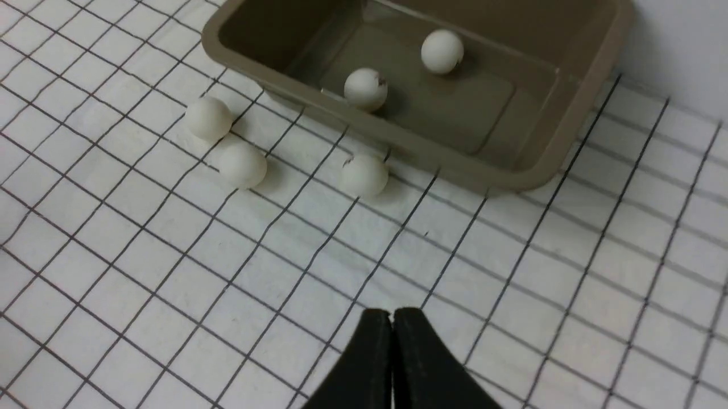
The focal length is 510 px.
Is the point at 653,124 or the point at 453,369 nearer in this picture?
the point at 453,369

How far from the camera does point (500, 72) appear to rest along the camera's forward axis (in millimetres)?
478

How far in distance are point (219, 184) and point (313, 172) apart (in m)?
0.083

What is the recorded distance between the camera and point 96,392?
15.16 inches

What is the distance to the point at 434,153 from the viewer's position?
0.349 m

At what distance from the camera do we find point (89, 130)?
0.499 meters

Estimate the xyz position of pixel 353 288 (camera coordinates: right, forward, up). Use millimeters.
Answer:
(-17, 399, -58)

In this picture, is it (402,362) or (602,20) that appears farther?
(602,20)

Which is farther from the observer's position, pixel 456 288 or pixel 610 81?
pixel 610 81

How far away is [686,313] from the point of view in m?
0.367

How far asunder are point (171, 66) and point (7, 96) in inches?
6.74

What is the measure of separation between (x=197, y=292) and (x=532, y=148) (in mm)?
294

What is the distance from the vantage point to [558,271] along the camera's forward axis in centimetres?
39.0

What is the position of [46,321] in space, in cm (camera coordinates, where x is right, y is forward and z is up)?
(-26.3, 41.3, -8.6)

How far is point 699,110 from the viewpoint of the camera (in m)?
0.444

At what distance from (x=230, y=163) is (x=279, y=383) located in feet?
0.587

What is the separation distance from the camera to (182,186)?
18.02 inches

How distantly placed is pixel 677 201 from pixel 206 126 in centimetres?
39.2

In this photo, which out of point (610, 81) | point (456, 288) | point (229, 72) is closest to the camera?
point (456, 288)

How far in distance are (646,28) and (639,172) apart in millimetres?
121

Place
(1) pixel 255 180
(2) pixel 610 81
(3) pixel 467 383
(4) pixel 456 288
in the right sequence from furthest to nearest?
1. (2) pixel 610 81
2. (1) pixel 255 180
3. (4) pixel 456 288
4. (3) pixel 467 383

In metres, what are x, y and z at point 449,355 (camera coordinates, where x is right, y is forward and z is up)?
(0.013, 0.092, -0.025)

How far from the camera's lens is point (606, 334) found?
366 millimetres
